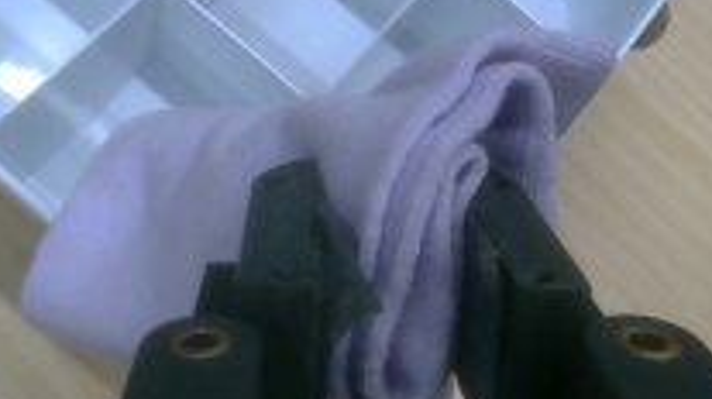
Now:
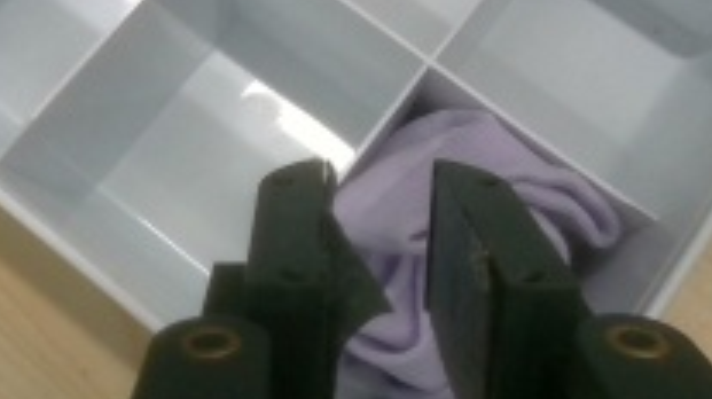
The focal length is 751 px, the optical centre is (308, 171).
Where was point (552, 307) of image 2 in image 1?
on the gripper
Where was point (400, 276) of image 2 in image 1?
hidden
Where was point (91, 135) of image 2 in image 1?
[36, 135]
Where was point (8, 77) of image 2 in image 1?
out of view
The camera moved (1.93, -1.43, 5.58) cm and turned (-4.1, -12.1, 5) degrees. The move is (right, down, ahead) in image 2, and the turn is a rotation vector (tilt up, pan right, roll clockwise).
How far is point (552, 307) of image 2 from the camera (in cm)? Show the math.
Same point in image 1: it moves with the camera, so can't triangulate
Estimated depth ~ 7.3 cm
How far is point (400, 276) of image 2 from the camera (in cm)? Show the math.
Same point in image 1: hidden, so can't triangulate
Estimated depth ~ 15.5 cm
